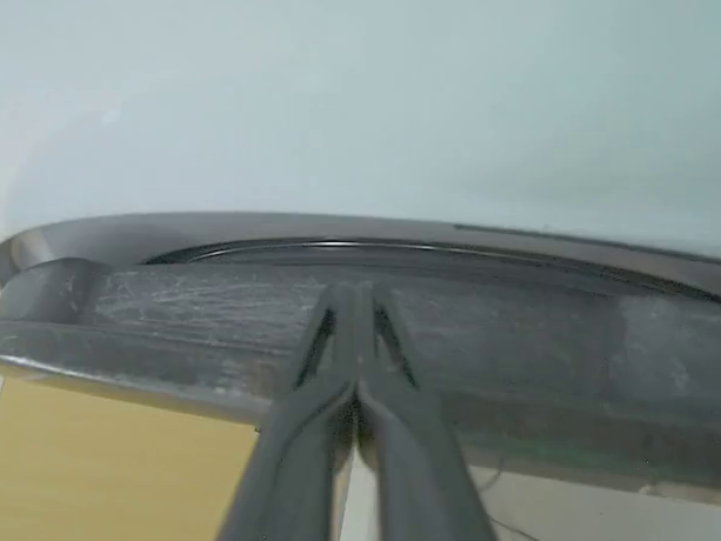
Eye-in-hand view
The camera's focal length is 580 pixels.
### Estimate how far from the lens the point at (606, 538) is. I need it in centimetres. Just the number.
75.8

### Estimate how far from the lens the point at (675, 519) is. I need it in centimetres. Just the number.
67.5

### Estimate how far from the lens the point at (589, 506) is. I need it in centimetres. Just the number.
79.1

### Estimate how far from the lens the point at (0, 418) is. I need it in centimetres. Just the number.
91.8

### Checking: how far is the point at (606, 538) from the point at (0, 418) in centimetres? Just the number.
92.6

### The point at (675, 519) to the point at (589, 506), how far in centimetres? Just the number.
13.2

